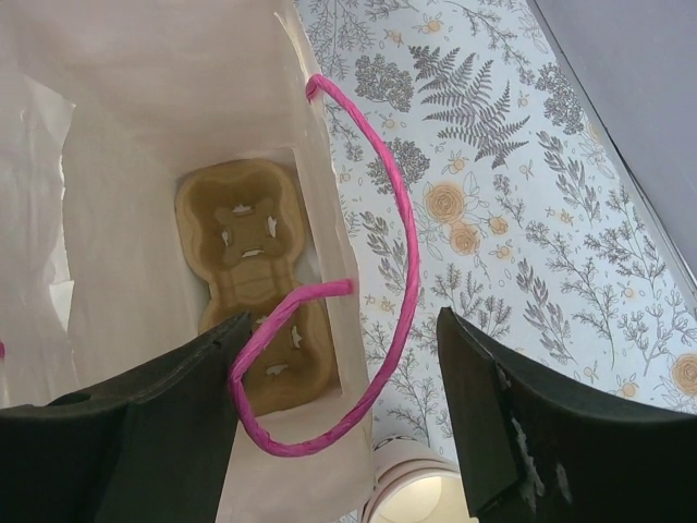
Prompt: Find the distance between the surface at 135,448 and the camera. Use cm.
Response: Depth: 6.9 centimetres.

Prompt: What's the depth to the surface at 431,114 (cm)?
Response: Depth: 43.7 centimetres.

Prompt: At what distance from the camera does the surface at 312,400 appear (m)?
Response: Approximately 0.352 metres.

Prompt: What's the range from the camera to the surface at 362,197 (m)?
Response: It's roughly 0.422 metres from the lens.

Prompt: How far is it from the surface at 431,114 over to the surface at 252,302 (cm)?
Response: Straight line: 26.0 centimetres.

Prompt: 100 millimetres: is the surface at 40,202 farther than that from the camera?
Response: yes

